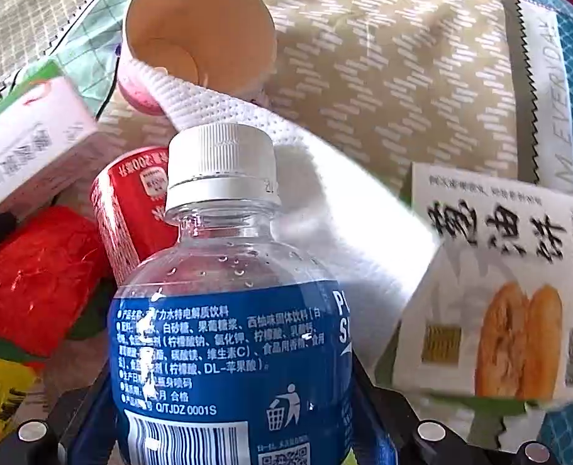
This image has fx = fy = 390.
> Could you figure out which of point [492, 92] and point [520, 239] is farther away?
It would be point [492, 92].
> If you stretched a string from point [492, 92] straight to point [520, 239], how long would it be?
The distance is about 147mm.
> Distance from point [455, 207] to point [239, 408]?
123mm
